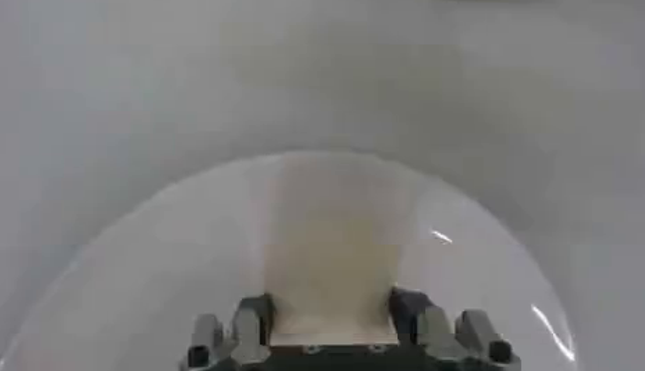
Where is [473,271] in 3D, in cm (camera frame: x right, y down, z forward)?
(8.3, 4.8, 25.1)

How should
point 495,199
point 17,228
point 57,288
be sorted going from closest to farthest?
1. point 57,288
2. point 17,228
3. point 495,199

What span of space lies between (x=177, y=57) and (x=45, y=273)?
12.9 cm

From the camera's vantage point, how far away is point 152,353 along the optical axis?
0.219 m

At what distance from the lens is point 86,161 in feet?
0.746

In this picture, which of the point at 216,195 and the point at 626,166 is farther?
the point at 626,166

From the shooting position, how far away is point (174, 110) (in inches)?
9.40

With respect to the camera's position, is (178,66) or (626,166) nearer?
(178,66)

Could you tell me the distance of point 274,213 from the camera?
22.8 cm

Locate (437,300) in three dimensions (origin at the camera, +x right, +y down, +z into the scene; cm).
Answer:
(6.4, 6.4, 25.3)

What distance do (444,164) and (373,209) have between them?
0.060 m

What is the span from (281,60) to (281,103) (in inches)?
0.96

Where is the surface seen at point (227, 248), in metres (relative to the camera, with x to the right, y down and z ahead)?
(-0.048, 0.031, 0.225)

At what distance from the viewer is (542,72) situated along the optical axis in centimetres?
28.9

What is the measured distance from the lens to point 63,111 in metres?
0.227

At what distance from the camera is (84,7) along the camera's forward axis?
0.233 m

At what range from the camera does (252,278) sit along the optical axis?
231mm

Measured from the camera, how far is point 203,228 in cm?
21.9

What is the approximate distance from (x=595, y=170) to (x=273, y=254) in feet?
0.701

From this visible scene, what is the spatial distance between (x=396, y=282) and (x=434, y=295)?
2.4 centimetres

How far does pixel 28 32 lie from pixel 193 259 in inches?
5.63

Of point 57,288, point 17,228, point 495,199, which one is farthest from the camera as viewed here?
point 495,199

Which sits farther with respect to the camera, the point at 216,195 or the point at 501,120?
the point at 501,120
